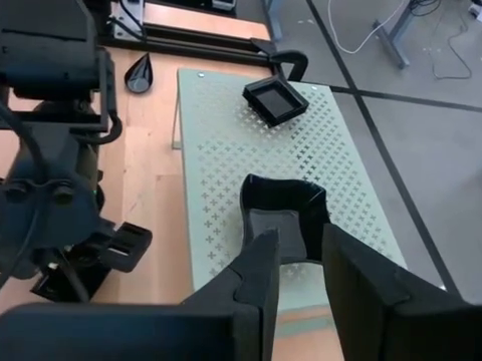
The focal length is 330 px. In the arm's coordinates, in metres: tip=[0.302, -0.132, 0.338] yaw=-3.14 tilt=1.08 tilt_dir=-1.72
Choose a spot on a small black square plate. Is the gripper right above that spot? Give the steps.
Small black square plate: at (275, 99)
Going straight down, the gripper lands at: (209, 360)
Gap right in the picture ≈ 0.045 m
Gap up in the picture ≈ 0.303 m
Picture right, in the arm's axes = (cos(yaw), sin(yaw)) = (cos(-3.14), sin(-3.14)) = (-1.000, -0.002)
Picture up, in the arm's axes = (-sin(yaw), cos(yaw)) = (0.002, -1.000)
Move = gap right × picture right + gap up × picture up = 0.045 × (-1.000, -0.002) + 0.303 × (0.002, -1.000) = (-0.044, -0.303) m
Target = tip + move = (0.302, -0.132) + (-0.044, -0.303) = (0.258, -0.435) m
Length of the move = √((-0.044)² + (-0.303)²) = 0.306 m
Lined up (within 0.02 m)? 0.306 ≥ 0.02, so no
